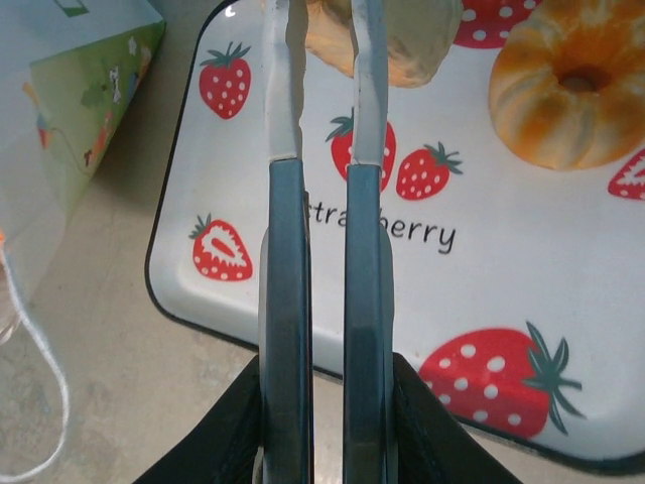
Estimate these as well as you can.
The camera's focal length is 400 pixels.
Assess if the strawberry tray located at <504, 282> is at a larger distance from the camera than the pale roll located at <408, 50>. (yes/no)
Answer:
Yes
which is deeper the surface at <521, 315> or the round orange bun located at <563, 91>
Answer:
The surface at <521, 315>
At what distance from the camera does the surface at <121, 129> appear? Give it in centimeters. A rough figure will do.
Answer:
37cm
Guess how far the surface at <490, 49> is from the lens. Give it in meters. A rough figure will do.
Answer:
0.25m
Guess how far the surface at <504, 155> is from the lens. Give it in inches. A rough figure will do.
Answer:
9in
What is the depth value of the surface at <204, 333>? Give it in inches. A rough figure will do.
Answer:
12in
